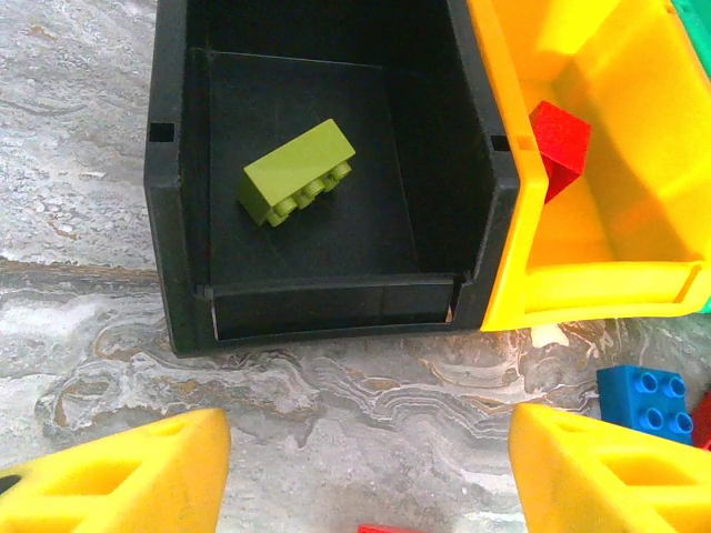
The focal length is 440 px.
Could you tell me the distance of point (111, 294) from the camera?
7.14 inches

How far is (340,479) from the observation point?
176mm

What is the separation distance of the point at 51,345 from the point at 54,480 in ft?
0.426

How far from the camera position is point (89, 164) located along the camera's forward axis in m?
0.199

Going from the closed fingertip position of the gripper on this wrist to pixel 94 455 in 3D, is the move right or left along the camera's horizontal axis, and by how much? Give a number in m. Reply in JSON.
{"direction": "left", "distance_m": 0.045}

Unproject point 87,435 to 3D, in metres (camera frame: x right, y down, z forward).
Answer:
(-0.102, 0.063, 0.161)

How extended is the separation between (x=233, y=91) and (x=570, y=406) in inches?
9.26

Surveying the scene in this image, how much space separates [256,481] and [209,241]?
101mm

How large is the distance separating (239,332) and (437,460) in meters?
0.103

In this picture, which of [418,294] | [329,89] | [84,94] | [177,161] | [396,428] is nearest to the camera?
[177,161]

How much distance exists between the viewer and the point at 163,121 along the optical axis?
0.128m

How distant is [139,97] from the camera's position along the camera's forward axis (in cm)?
21.8

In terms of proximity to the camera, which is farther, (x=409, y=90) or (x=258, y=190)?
(x=409, y=90)

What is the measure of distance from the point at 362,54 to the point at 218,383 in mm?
195

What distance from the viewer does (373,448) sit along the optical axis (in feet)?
0.602

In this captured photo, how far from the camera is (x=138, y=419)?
167 millimetres

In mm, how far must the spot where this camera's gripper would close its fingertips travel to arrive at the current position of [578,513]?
42

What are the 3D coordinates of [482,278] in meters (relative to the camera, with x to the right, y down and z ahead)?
(0.047, 0.004, 0.168)

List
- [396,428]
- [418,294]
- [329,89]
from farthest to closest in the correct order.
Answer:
[329,89]
[396,428]
[418,294]

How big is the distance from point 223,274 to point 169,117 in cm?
8.0

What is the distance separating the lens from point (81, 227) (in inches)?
7.42

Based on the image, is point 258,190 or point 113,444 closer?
point 113,444

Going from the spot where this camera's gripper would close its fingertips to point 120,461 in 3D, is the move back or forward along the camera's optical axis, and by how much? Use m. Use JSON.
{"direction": "back", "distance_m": 0.023}

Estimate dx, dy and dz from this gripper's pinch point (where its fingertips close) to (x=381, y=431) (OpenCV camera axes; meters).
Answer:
(0.008, 0.036, 0.094)

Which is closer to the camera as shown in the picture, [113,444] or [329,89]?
[113,444]

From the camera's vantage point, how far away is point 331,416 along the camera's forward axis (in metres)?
0.184

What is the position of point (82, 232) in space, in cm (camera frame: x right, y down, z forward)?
(-12.1, -1.5, 18.8)
